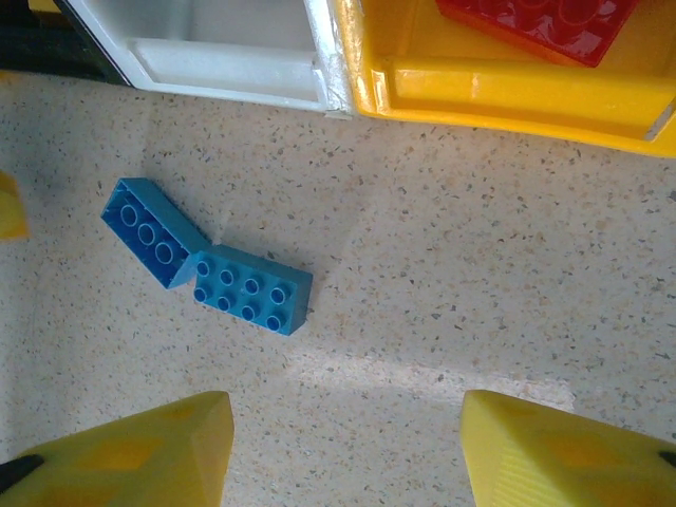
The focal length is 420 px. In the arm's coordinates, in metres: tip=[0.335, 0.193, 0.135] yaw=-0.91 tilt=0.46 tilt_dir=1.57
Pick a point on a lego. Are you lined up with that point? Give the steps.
Lego: at (266, 293)
Going straight down, the gripper lands at: (434, 284)
Error right in the picture ≈ -0.085 m
Error up in the picture ≈ -0.007 m
Picture right, in the arm's axes = (cos(yaw), sin(yaw)) = (cos(-0.91), sin(-0.91)) = (0.614, -0.790)
Picture up, in the arm's axes = (-sin(yaw), cos(yaw)) = (0.790, 0.614)
Move = error right × picture right + error up × picture up = -0.085 × (0.614, -0.790) + (-0.007) × (0.790, 0.614) = (-0.058, 0.063) m
New position = tip + move = (0.335, 0.193) + (-0.058, 0.063) = (0.277, 0.256) m
Length of the move = √((-0.058)² + 0.063²) = 0.086 m
Lined up (within 0.02 m)? 0.086 ≥ 0.02, so no
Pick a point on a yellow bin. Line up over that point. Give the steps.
Yellow bin: at (420, 68)
Going straight down, the gripper lands at: (434, 284)
Error right in the picture ≈ -0.001 m
Error up in the picture ≈ 0.090 m
Picture right, in the arm's axes = (cos(yaw), sin(yaw)) = (cos(-0.91), sin(-0.91)) = (0.614, -0.790)
Picture up, in the arm's axes = (-sin(yaw), cos(yaw)) = (0.790, 0.614)
Move = error right × picture right + error up × picture up = -0.001 × (0.614, -0.790) + 0.090 × (0.790, 0.614) = (0.070, 0.056) m
New position = tip + move = (0.335, 0.193) + (0.070, 0.056) = (0.405, 0.249) m
Length of the move = √(0.070² + 0.056²) = 0.090 m
Lined up before moving (within 0.02 m)? 0.090 ≥ 0.02, so no
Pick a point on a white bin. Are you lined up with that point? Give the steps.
White bin: at (264, 52)
Going straight down, the gripper lands at: (434, 284)
Error right in the picture ≈ -0.064 m
Error up in the picture ≈ 0.103 m
Picture right, in the arm's axes = (cos(yaw), sin(yaw)) = (cos(-0.91), sin(-0.91)) = (0.614, -0.790)
Picture up, in the arm's axes = (-sin(yaw), cos(yaw)) = (0.790, 0.614)
Move = error right × picture right + error up × picture up = -0.064 × (0.614, -0.790) + 0.103 × (0.790, 0.614) = (0.042, 0.114) m
New position = tip + move = (0.335, 0.193) + (0.042, 0.114) = (0.377, 0.307) m
Length of the move = √(0.042² + 0.114²) = 0.121 m
Lined up (within 0.02 m)? 0.121 ≥ 0.02, so no
